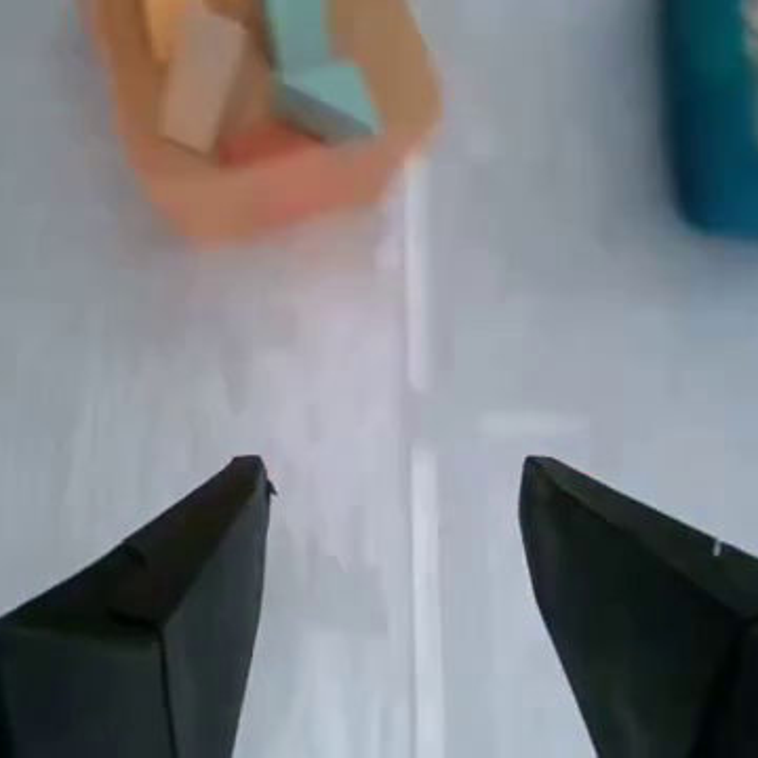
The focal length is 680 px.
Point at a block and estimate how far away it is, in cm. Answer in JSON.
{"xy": [215, 38], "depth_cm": 29.9}
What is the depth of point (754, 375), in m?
0.307
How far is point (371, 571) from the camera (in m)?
0.273
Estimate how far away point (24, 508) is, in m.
0.268
